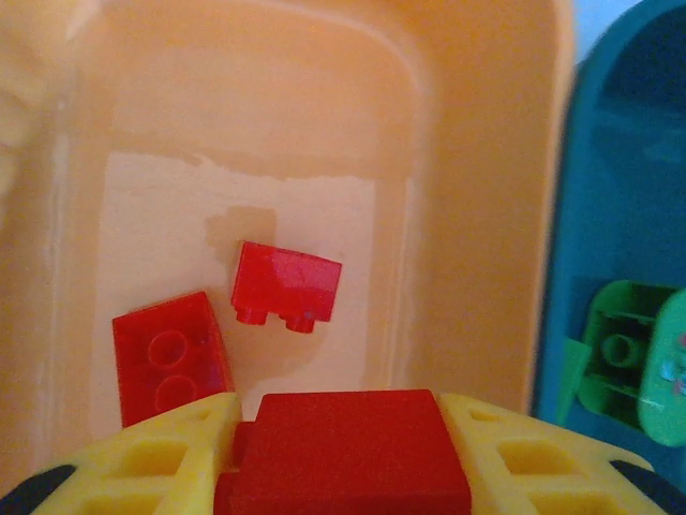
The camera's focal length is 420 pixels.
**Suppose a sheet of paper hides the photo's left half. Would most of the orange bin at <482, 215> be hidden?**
no

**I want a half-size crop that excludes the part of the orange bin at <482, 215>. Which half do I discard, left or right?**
right

